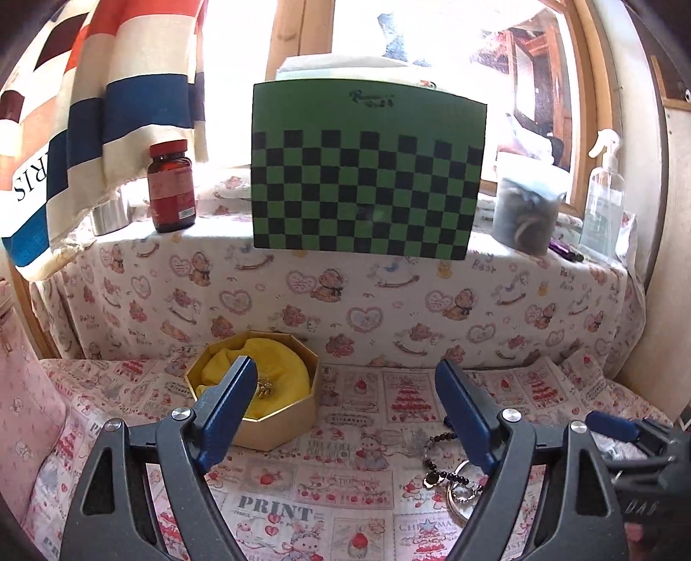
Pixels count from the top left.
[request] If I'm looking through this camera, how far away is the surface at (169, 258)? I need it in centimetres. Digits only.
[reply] 23
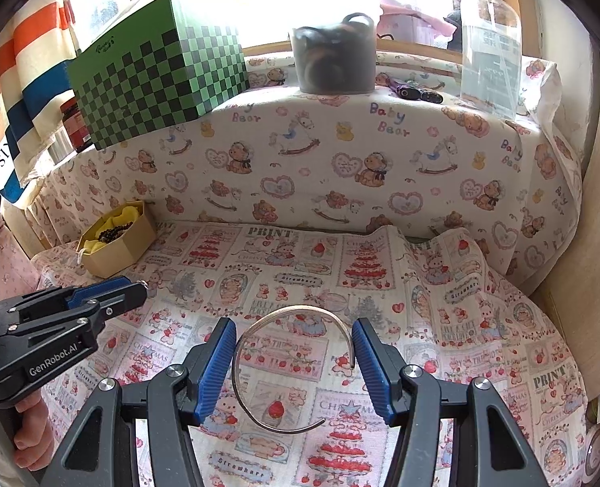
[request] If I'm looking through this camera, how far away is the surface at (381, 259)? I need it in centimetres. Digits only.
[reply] 23
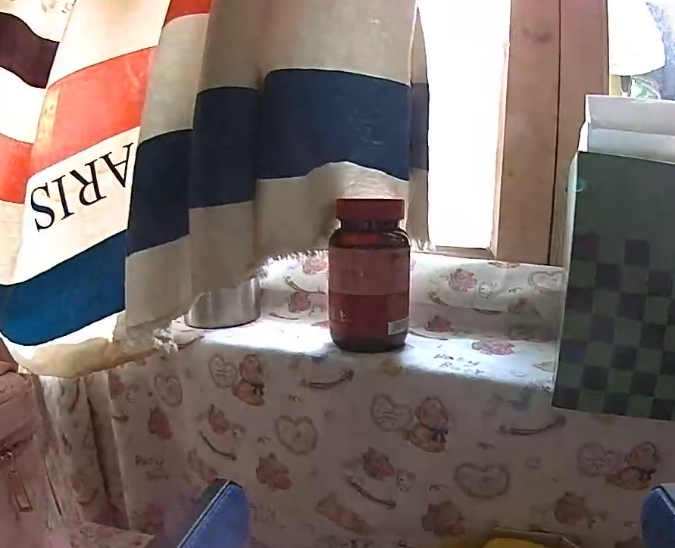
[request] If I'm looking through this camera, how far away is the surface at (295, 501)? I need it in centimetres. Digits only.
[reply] 33
